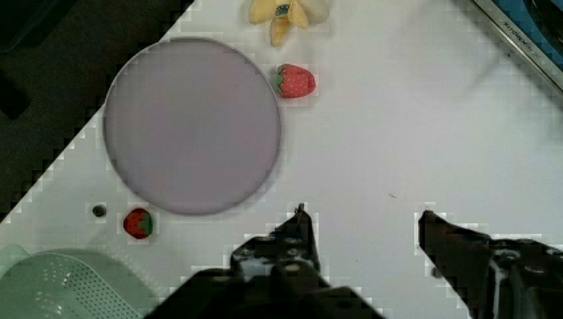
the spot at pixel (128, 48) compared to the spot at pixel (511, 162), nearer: The spot at pixel (511, 162).
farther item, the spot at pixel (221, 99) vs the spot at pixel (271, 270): The spot at pixel (221, 99).
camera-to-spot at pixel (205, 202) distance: 55.6 centimetres.
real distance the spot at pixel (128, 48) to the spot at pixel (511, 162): 116.4 centimetres.
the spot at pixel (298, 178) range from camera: 56.3 centimetres.
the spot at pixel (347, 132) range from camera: 57.0 centimetres.
